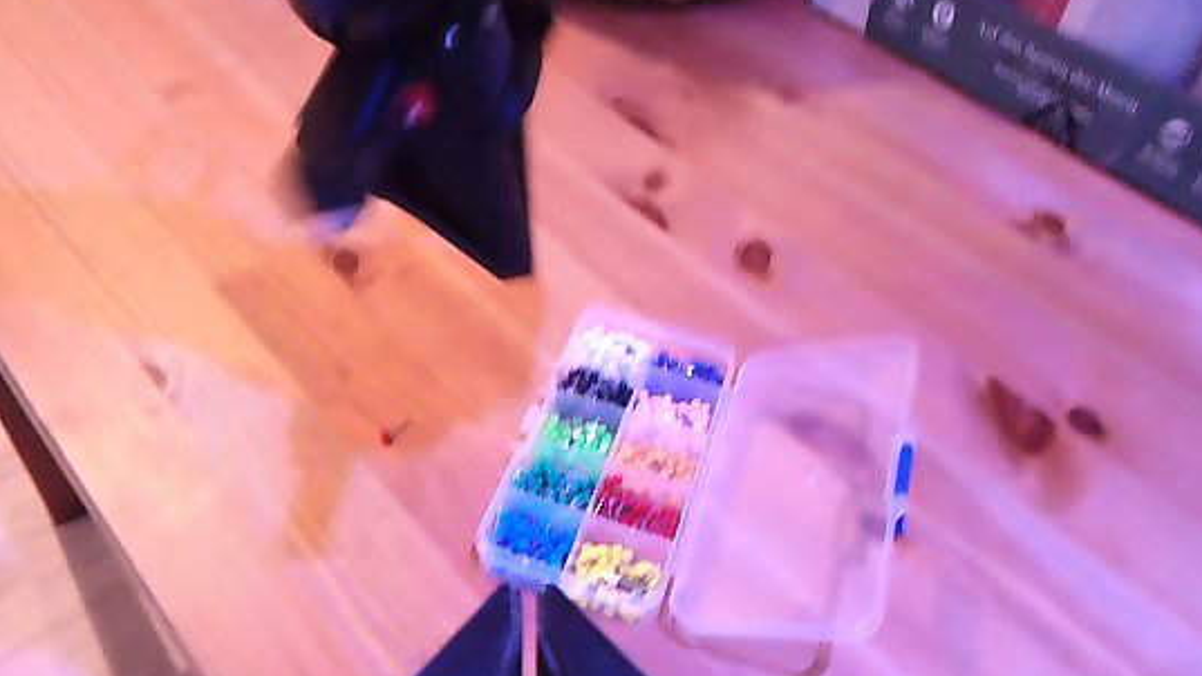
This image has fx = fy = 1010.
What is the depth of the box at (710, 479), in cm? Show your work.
True span ≈ 13.3 cm
Opposite edges: (512, 460), (908, 499)
Span in pixels = √((908 - 512)² + (499 - 460)²) = 398 px
Distance = focal length × true span / span in pixels = 1010 × 13.3 / 398 = 33.8 cm
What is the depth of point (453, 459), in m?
0.378
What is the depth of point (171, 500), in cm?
36.2
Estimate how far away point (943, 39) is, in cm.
55.0
